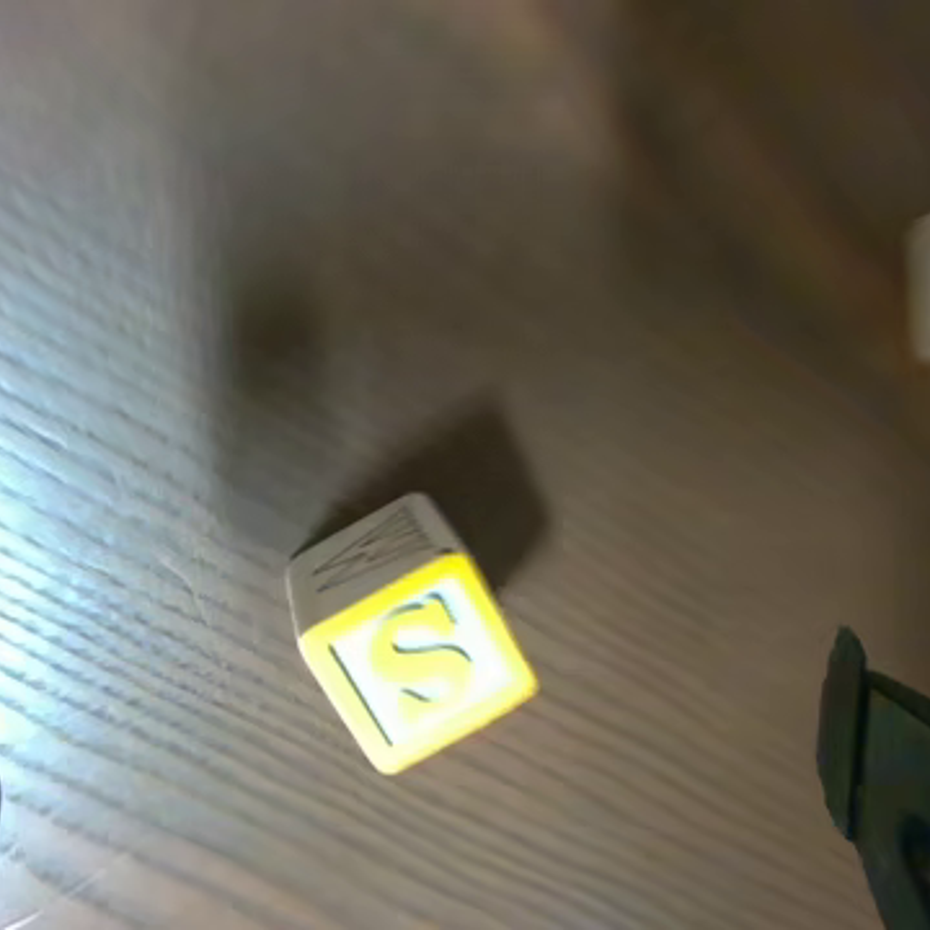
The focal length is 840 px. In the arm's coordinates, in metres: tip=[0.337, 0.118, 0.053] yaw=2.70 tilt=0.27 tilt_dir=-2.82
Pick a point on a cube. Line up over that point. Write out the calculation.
Cube: pixel (412, 654)
Where the gripper would land: (344, 638)
Offset right in the picture: about 0.011 m
Offset up in the picture: about -0.004 m
Picture right, in the arm's axes = (cos(yaw), sin(yaw)) = (cos(2.70), sin(2.70)) = (-0.904, 0.427)
Picture up, in the arm's axes = (-sin(yaw), cos(yaw)) = (-0.427, -0.904)
Move = offset right * picture right + offset up * picture up = 0.011 * (-0.904, 0.427) + (-0.004) * (-0.427, -0.904) = (-0.008, 0.008) m
Goal = tip + move = (0.337, 0.118) + (-0.008, 0.008) = (0.329, 0.126) m
Distance to move = sqrt((-0.008)^2 + 0.008^2) = 0.011 m
Lined up before the move (within 0.02 m)? 0.011 < 0.02, so yes
